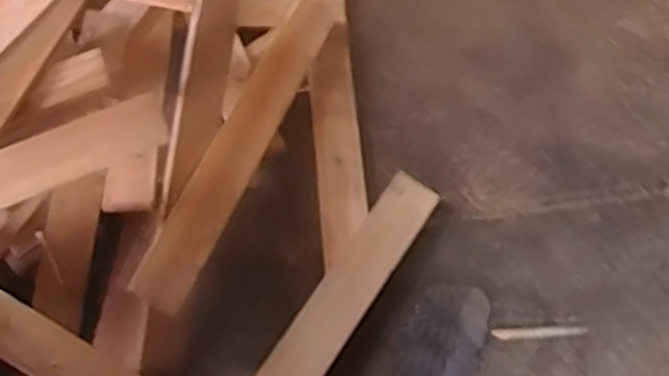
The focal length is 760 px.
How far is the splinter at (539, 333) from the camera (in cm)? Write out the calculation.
Edge pixels: (491, 335), (589, 330)
Real span: about 11.7 cm
Span in the image = sqrt((589 - 491)^2 + (335 - 330)^2) = 98 px
Distance = focal length * real span / span in the image = 760 * 11.7 / 98 = 90.7 cm
